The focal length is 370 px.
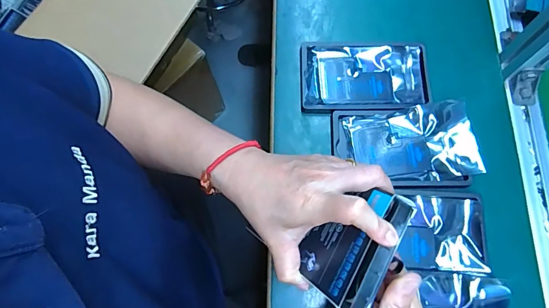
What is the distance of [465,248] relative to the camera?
0.393 meters

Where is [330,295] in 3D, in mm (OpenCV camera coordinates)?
(44, 108, 285)

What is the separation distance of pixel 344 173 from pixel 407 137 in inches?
6.90

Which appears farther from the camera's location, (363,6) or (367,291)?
(363,6)

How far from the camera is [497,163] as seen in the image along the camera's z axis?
434 mm

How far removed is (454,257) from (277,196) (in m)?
0.228

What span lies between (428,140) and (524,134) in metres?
0.132

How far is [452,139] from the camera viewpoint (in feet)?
1.391

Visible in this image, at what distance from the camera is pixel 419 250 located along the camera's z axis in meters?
0.398

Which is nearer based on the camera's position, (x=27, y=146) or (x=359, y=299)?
(x=27, y=146)

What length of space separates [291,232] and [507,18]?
0.432m

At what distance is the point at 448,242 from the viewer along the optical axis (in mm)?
399

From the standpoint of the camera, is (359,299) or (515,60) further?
(515,60)

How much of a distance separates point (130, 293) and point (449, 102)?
385 millimetres

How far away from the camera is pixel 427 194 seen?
1.361 ft

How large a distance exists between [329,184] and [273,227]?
0.058m

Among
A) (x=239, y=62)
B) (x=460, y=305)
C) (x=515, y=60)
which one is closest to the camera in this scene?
(x=460, y=305)

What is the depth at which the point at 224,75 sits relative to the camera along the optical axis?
4.144 feet

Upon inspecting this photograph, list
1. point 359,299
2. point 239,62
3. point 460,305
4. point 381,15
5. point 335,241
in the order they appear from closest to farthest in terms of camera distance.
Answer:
point 359,299, point 335,241, point 460,305, point 381,15, point 239,62

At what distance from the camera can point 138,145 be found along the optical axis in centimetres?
35.4

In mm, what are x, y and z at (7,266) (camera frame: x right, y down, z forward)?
(-118, 50, 177)

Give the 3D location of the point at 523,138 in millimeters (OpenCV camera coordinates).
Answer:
(313, -19, 441)

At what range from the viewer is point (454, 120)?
42.6 cm
